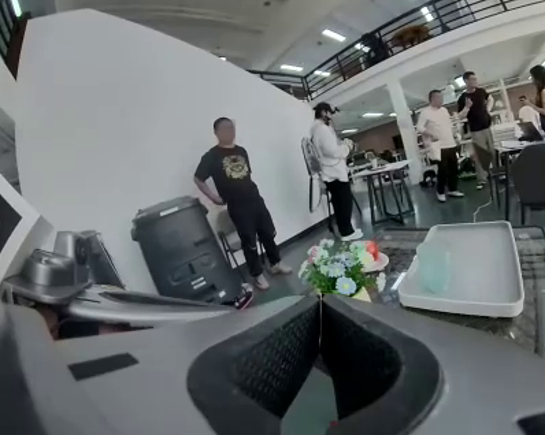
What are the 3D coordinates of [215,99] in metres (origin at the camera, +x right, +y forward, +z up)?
(-0.730, 2.276, 1.386)

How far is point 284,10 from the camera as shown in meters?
4.123

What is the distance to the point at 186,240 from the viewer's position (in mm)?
1523

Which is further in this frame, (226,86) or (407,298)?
(226,86)

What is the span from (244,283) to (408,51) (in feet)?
15.778

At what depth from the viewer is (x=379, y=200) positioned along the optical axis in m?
2.997

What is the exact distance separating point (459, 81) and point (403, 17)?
2187 millimetres

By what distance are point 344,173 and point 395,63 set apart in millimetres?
3096

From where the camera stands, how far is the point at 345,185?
2.246m

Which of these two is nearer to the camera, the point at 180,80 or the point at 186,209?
the point at 186,209

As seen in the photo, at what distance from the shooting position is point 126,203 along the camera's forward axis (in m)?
1.761

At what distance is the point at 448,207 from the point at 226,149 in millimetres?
2692

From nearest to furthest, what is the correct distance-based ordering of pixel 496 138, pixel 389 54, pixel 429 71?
pixel 496 138, pixel 429 71, pixel 389 54

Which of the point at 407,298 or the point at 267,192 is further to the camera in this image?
the point at 267,192

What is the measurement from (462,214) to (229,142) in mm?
2583

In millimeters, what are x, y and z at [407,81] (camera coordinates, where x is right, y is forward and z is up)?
(2831, 3300, 2980)

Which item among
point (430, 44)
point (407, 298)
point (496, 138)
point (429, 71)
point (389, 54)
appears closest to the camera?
point (407, 298)

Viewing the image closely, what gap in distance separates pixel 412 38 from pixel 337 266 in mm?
5306

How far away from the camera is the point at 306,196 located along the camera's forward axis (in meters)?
3.082

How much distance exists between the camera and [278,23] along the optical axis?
4.522 m

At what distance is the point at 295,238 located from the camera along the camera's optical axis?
291.6cm

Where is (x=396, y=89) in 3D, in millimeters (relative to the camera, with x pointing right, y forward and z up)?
(2440, 3238, 2622)

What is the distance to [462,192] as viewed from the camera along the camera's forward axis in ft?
7.368
